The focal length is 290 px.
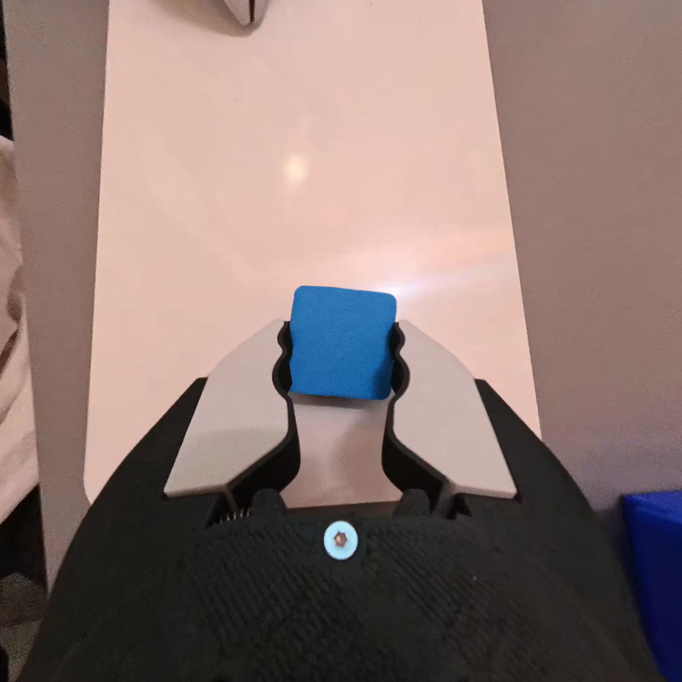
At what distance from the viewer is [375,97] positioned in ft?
0.564

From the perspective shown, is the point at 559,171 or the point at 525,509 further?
the point at 559,171

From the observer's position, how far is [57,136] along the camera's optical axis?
167mm

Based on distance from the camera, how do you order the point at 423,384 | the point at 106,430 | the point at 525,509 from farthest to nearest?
1. the point at 106,430
2. the point at 423,384
3. the point at 525,509

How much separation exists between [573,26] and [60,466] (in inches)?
15.42

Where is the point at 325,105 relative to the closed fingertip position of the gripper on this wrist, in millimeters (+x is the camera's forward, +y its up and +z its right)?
(26, 133, -9)

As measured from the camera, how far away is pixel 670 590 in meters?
0.111

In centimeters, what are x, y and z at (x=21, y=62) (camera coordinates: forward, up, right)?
(17.3, 16.8, -19.3)

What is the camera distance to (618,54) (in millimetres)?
179

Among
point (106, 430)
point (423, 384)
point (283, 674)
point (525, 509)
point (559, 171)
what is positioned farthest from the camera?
point (559, 171)

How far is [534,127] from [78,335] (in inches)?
11.24

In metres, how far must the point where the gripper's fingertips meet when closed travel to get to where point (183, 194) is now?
0.119

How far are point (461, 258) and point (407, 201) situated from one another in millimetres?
45

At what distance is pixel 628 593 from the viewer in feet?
0.464

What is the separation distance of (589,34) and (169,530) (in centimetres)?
32.3

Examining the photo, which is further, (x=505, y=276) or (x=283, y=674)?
(x=505, y=276)

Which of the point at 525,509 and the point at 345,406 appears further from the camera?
the point at 345,406

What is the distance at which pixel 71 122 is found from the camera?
0.552 ft

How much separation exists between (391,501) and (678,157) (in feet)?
0.853

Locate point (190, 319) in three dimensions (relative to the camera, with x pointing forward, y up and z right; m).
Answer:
(0.154, 0.011, -0.081)

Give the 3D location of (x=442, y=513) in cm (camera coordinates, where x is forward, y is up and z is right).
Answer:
(6.6, -4.0, 2.3)

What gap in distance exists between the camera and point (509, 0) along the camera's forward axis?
18.3 centimetres

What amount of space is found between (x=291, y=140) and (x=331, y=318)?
11.5 cm

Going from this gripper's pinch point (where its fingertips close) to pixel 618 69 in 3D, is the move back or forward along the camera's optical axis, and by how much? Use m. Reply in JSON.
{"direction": "forward", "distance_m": 0.033}

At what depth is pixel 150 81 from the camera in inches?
6.75

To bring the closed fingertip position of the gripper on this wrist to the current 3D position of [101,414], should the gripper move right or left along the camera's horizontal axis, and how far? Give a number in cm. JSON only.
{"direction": "left", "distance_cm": 12.3}

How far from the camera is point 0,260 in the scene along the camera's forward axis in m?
0.210
